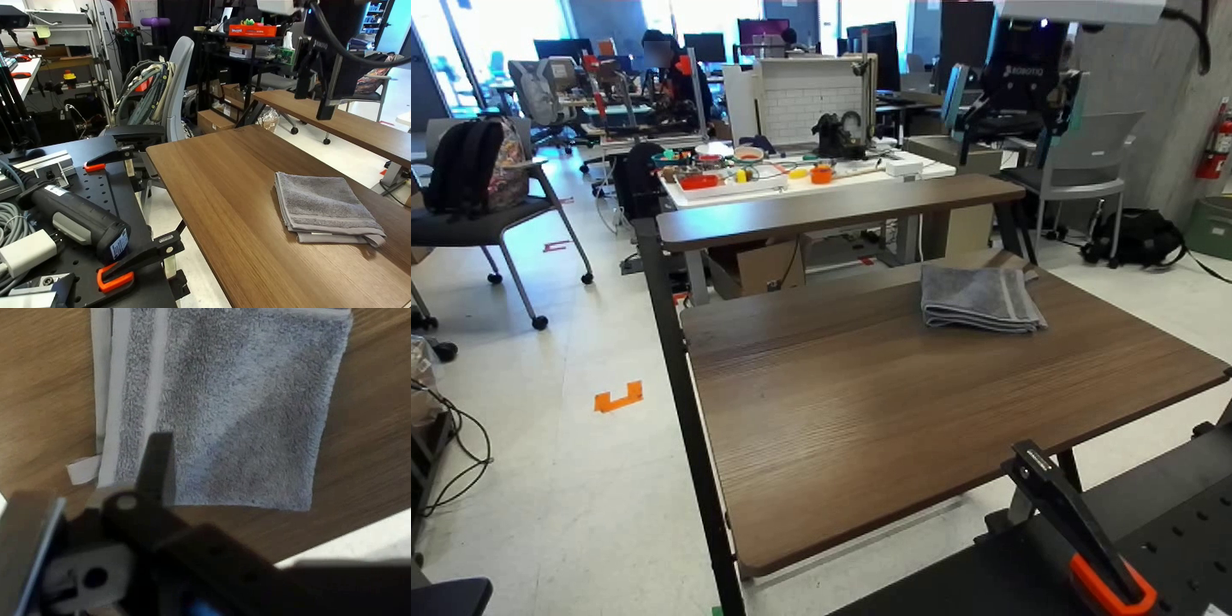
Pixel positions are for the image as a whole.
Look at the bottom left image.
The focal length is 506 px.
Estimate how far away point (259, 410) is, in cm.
39.4
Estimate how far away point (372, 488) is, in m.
0.434
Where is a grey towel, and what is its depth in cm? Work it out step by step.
Location: (227, 400)
Opposite edges: (109, 384), (328, 411)
Span in the image = sqrt((328 - 109)**2 + (411 - 384)**2) = 221 px
Real span ~ 16.9 cm
Depth = focal length * real span / span in the image = 506 * 16.9 / 221 = 38.7 cm
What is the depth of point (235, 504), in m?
0.425
